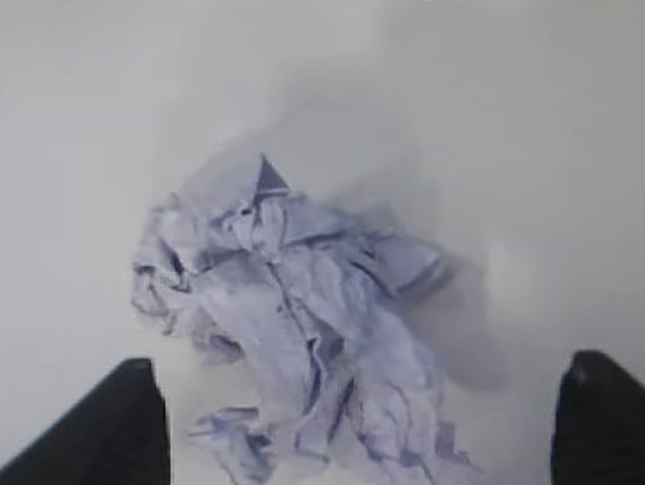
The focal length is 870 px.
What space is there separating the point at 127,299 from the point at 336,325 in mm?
82

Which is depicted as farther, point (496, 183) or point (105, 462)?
point (496, 183)

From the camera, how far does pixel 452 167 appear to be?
8.31 inches

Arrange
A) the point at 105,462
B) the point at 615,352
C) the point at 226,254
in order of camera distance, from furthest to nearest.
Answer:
1. the point at 615,352
2. the point at 226,254
3. the point at 105,462

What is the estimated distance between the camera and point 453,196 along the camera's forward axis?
0.211 m

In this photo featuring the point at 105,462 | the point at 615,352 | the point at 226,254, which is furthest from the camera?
the point at 615,352

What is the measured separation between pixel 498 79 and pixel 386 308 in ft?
0.238

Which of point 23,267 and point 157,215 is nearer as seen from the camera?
point 157,215

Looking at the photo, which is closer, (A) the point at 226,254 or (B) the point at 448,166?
(A) the point at 226,254

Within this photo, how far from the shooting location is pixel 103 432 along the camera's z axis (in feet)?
0.312

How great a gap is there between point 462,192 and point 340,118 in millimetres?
35

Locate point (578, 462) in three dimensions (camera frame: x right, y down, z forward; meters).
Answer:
(0.031, 0.026, 0.105)

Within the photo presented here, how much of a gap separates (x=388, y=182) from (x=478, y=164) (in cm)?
2.3

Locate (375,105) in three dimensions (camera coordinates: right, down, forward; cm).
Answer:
(1.3, -3.4, 21.3)

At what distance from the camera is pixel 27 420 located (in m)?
0.223

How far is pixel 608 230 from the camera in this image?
207mm

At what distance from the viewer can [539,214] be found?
0.684ft

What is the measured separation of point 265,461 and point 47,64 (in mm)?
113

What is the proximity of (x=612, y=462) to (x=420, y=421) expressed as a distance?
0.076 meters

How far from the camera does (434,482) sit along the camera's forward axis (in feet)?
0.572

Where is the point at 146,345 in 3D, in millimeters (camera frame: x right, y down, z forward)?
(-43, 25, 220)

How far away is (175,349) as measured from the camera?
219 millimetres

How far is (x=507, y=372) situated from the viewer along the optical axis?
0.210 meters
